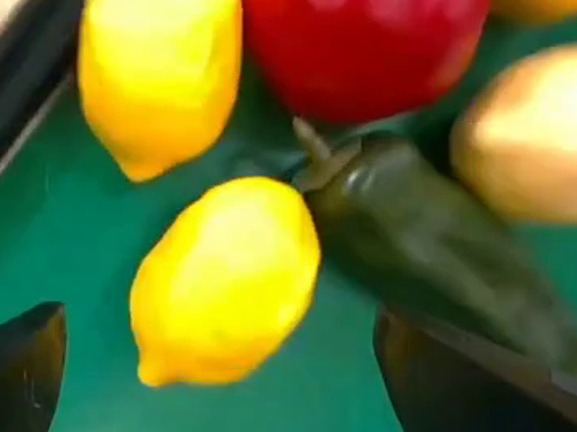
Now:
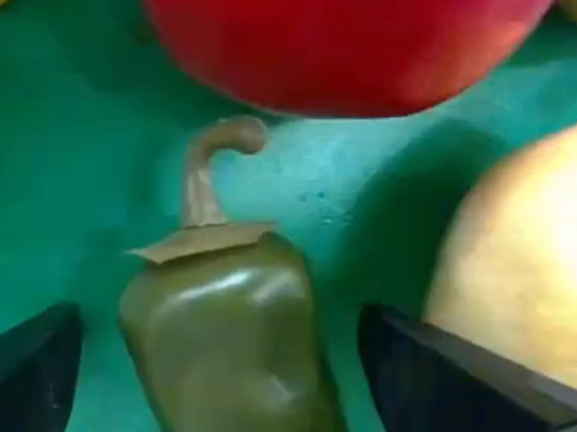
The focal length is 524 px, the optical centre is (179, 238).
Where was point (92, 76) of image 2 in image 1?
[248, 140]
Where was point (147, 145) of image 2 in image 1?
[290, 167]
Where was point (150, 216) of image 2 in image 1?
hidden
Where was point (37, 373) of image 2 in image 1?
on the gripper
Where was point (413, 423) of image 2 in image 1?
on the gripper
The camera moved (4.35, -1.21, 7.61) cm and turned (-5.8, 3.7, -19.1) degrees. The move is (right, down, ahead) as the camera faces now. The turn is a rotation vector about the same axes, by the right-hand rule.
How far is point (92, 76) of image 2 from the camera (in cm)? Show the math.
Match in image 1: (248, 140)
Lens distortion: small
Corrected for the turn = (248, 140) rotated by (5.8, -3.7, 19.1) degrees = (253, 109)
Shift in x = 253 - 92 = 161 px
Pixels from centre = 253 - 179 = 74 px
Depth = (focal length * move right - pixels from centre * move ahead) / shift = (524 * 4.35 - 74 * 7.61) / 161 = (2279.4 - 563.14) / 161 = 1716.26 / 161 = 10.7 cm
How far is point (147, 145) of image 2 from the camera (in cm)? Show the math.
Match in image 1: (290, 167)
Lens distortion: small
Corrected for the turn = (290, 167) rotated by (5.8, -3.7, 19.1) degrees = (283, 149)
Shift in x = 283 - 147 = 136 px
Pixels from centre = 283 - 179 = 104 px
Depth = (focal length * move right - pixels from centre * move ahead) / shift = (524 * 4.35 - 104 * 7.61) / 136 = (2279.4 - 791.44) / 136 = 1487.96 / 136 = 10.9 cm
